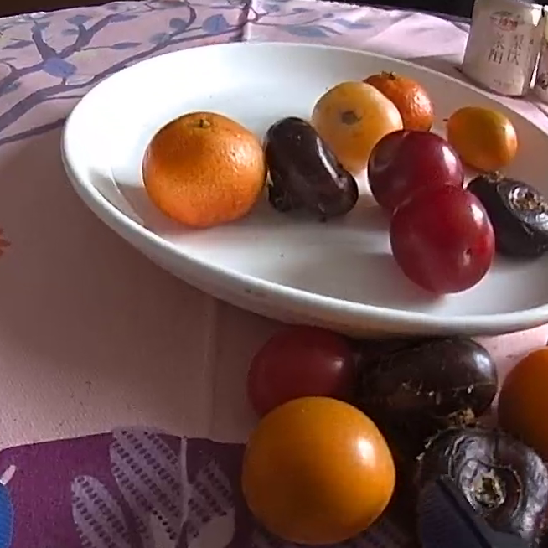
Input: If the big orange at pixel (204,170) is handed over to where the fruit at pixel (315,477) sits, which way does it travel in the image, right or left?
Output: Right.
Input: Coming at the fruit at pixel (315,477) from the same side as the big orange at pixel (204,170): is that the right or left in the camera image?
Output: Left.
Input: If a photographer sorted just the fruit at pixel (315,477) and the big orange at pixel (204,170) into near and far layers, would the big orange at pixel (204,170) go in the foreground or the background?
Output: The background.
